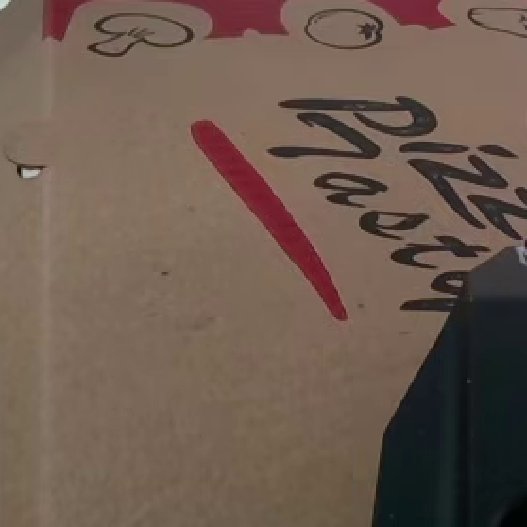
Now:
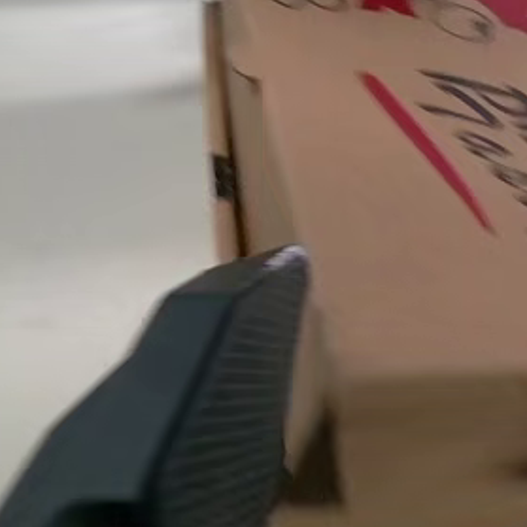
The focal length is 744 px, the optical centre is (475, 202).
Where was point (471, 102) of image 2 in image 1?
[343, 130]
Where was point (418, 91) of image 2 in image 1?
[271, 132]
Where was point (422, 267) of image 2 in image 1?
[236, 393]
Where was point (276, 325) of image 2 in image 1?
on the gripper
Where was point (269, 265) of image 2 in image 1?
on the gripper
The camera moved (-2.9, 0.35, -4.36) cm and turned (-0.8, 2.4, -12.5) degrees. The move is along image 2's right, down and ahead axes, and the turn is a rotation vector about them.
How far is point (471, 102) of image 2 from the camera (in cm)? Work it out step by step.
In image 1: (343, 130)
Lens distortion: small
Corrected for the turn = (343, 130) rotated by (0.8, -2.4, 12.5) degrees = (331, 88)
Disparity in x = 331 - 471 = -140 px
Pixels from centre = 331 - 475 = -144 px
Depth = (focal length * move right - pixels from centre * move ahead) / disparity = (744 * (-2.9) - (-144) * (-4.36)) / (-140) = (-2157.6 - 627.84) / (-140) = -2785.44 / (-140) = 19.9 cm
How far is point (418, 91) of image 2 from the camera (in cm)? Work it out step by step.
In image 1: (271, 132)
Lens distortion: small
Corrected for the turn = (271, 132) rotated by (0.8, -2.4, 12.5) degrees = (258, 74)
Disparity in x = 258 - 418 = -160 px
Pixels from centre = 258 - 475 = -217 px
Depth = (focal length * move right - pixels from centre * move ahead) / disparity = (744 * (-2.9) - (-217) * (-4.36)) / (-160) = (-2157.6 - 946.12) / (-160) = -3103.72 / (-160) = 19.4 cm
